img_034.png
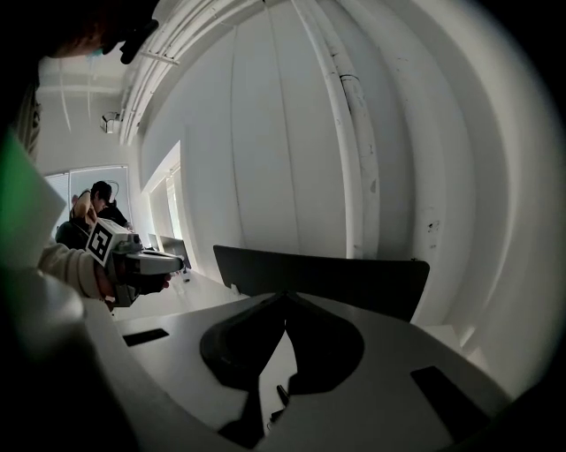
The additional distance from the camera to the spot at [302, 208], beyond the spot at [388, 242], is 6 in.
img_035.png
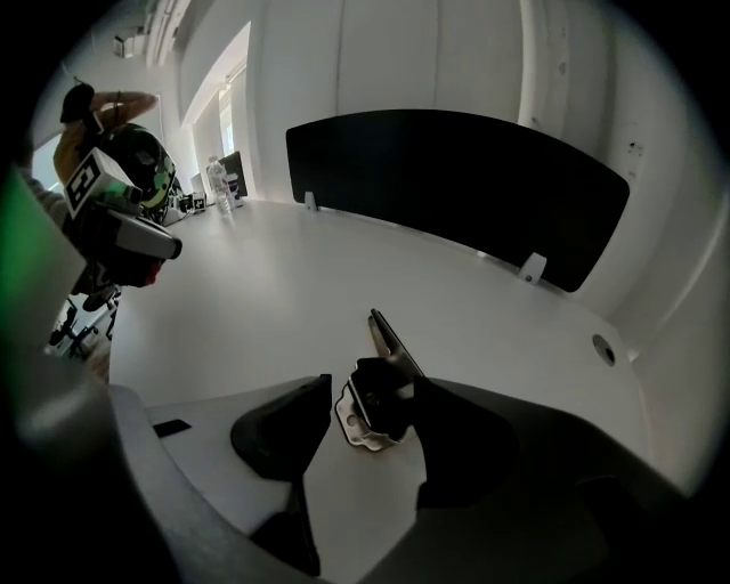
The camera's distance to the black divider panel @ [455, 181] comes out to 11 in.
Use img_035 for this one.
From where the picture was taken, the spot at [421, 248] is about 13 in away.
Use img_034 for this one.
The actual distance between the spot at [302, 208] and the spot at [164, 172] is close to 76 in.
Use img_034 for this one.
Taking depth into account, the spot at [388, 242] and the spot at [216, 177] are 33 in apart.
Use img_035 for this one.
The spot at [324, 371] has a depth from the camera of 6 in.
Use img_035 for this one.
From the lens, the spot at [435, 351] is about 7 in away.
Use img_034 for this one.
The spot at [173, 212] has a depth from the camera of 56 in.
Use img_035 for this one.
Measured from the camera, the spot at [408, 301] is 9 in away.
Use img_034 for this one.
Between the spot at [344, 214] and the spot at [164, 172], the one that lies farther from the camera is the spot at [164, 172].
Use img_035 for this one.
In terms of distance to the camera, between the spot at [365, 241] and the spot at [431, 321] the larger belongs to the spot at [365, 241].
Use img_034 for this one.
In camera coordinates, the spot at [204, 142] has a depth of 27 in.
